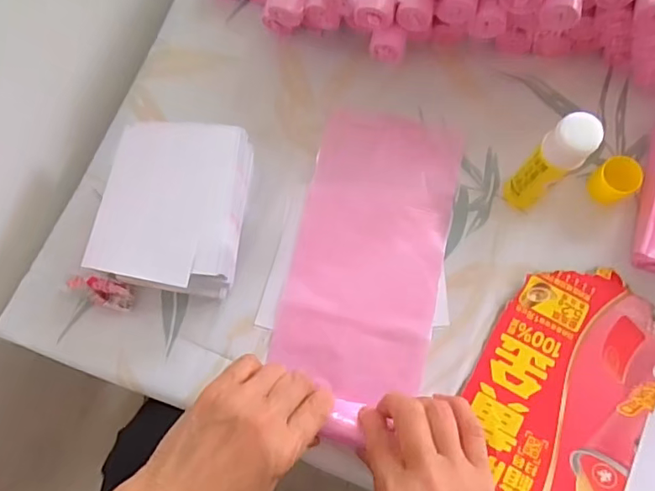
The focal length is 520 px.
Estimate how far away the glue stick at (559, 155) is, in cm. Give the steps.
Edges: (596, 117), (509, 205)
Physical size ≈ 8.7 cm
Size in pixels = √((596 − 509)² + (205 − 117)²) = 124 px
Distance from the camera = focal length × physical size ÷ size in pixels = 520 × 8.7 ÷ 124 = 36.5 cm
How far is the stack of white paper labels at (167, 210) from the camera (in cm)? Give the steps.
Edges: (190, 122), (161, 289)
Physical size ≈ 12.8 cm
Size in pixels = √((190 − 161)² + (289 − 122)²) = 169 px
Distance from the camera = focal length × physical size ÷ size in pixels = 520 × 12.8 ÷ 169 = 39.4 cm
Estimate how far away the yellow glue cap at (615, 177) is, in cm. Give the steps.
Edges: (588, 193), (641, 165)
Physical size ≈ 4.6 cm
Size in pixels = √((641 − 588)² + (193 − 165)²) = 60 px
Distance from the camera = focal length × physical size ÷ size in pixels = 520 × 4.6 ÷ 60 = 39.9 cm
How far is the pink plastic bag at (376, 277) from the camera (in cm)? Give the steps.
Edges: (400, 118), (324, 436)
Physical size ≈ 24.6 cm
Size in pixels = √((400 − 324)² + (436 − 118)²) = 327 px
Distance from the camera = focal length × physical size ÷ size in pixels = 520 × 24.6 ÷ 327 = 39.1 cm
